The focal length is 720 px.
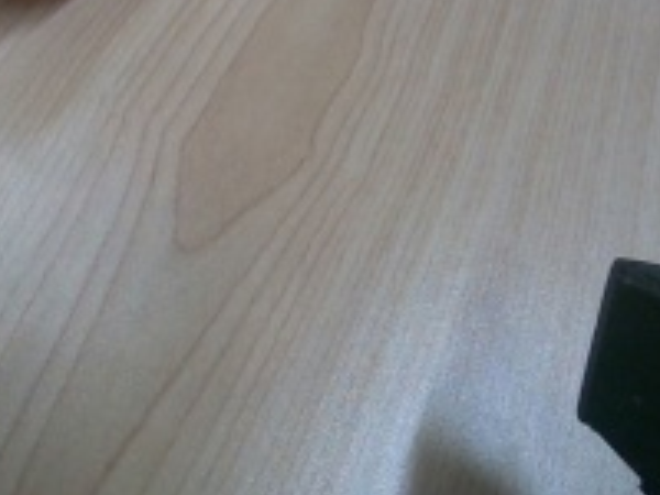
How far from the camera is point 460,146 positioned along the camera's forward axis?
14.8 centimetres

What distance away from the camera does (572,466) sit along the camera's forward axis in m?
0.116

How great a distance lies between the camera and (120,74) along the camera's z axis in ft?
0.455

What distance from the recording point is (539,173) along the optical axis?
0.487 ft

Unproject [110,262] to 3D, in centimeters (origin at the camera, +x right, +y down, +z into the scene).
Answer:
(-3.7, 0.2, 11.5)

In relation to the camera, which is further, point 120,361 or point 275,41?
point 275,41

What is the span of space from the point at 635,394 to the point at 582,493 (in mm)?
31

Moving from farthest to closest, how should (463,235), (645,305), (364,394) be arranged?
(463,235), (364,394), (645,305)

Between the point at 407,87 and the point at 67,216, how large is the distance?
75mm

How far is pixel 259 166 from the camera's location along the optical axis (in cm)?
13.4

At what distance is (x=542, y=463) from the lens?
115mm

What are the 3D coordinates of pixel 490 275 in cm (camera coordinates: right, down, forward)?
(2.7, 0.5, 13.2)

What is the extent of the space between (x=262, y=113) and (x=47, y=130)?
0.042m

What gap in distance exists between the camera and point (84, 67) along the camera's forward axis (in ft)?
0.452

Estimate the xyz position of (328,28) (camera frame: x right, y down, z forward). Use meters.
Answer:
(-0.001, -0.048, 0.159)

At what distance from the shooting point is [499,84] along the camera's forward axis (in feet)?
0.526

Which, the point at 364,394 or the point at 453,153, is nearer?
the point at 364,394

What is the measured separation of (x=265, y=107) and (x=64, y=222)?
0.047 m

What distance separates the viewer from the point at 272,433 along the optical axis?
10.7cm

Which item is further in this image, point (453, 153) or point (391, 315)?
point (453, 153)

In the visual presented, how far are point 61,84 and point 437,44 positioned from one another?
0.081 m

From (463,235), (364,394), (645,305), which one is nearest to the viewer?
(645,305)
